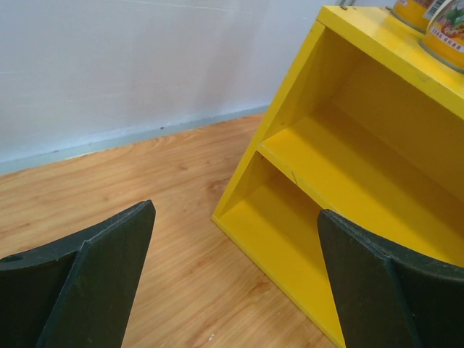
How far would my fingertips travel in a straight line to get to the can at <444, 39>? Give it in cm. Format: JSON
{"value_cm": 28.4}
